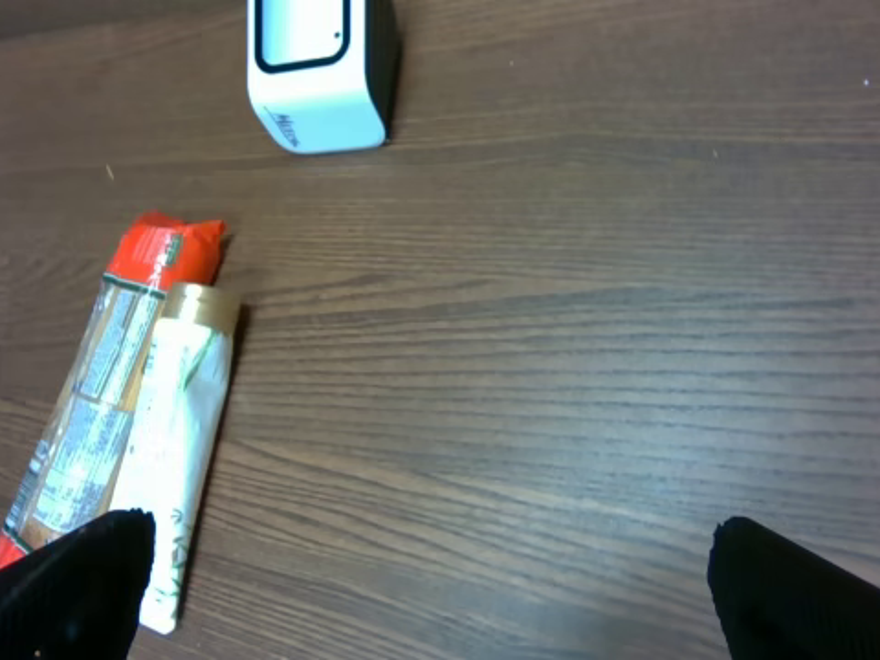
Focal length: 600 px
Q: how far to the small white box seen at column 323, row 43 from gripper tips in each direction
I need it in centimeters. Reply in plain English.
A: Approximately 7.2 centimeters left, 8.0 centimeters up and 35.2 centimeters forward.
